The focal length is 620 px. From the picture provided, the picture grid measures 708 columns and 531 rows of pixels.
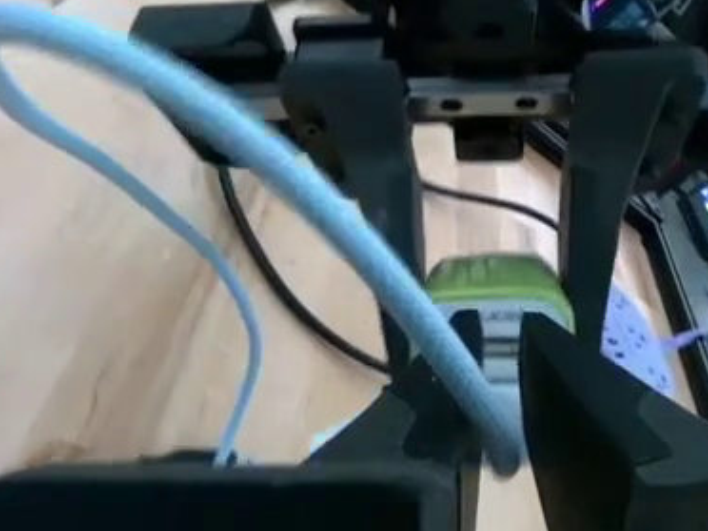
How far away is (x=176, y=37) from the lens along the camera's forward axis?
17.1 cm

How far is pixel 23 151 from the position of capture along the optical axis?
0.881 feet

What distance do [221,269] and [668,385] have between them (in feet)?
1.091

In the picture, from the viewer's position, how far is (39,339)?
0.754ft

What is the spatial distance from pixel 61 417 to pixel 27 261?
0.061 m

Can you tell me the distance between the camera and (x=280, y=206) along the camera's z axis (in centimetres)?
34.0

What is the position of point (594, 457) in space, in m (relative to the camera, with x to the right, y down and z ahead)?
(0.026, 0.021, 0.065)

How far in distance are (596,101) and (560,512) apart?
0.314 feet

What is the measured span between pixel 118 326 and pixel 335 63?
0.148 meters

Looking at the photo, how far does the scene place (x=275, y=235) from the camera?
0.325 meters

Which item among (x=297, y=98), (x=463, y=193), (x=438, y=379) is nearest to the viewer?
(x=438, y=379)

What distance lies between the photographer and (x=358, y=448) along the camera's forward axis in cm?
6.2

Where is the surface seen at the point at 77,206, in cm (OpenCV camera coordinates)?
(-11.1, -2.5, 26.8)

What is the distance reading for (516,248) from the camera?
1.529 ft

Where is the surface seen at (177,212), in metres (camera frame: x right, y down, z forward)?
(-0.079, -0.025, 0.297)

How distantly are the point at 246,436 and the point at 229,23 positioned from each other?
156mm

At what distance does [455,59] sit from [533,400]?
0.104 metres

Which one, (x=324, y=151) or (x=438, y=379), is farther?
(x=324, y=151)

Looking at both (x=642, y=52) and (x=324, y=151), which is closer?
(x=642, y=52)

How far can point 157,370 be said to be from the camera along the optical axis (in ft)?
0.814

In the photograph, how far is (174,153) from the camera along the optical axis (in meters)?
0.317

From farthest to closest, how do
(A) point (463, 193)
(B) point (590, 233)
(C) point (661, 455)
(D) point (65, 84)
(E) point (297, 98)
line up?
(A) point (463, 193) → (D) point (65, 84) → (E) point (297, 98) → (B) point (590, 233) → (C) point (661, 455)
